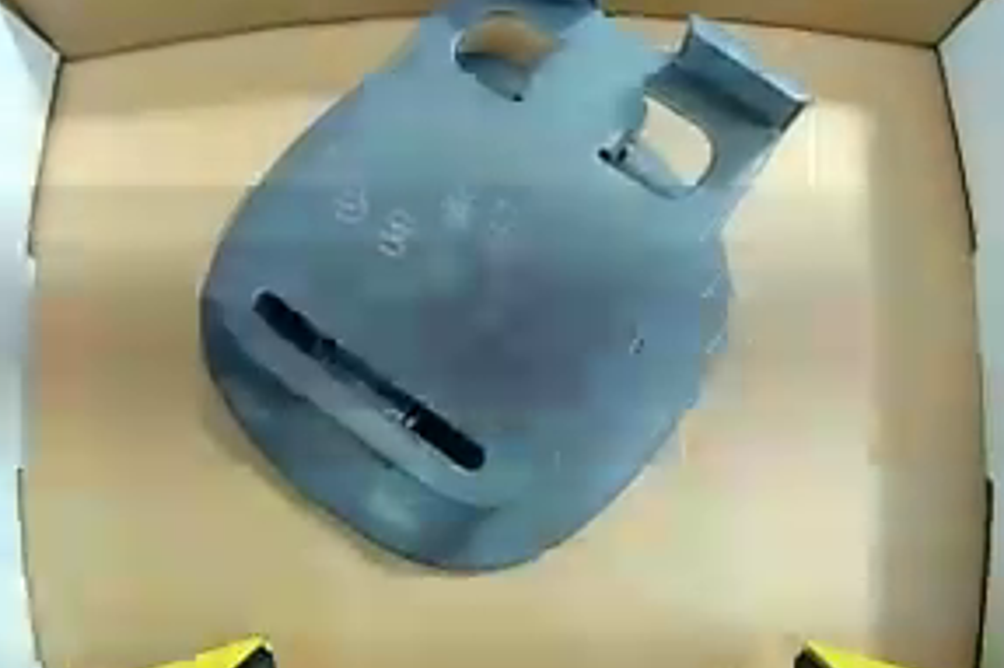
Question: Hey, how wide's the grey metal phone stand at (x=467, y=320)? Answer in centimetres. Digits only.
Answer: 7.0

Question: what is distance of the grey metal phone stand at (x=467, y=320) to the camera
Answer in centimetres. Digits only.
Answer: 10.1

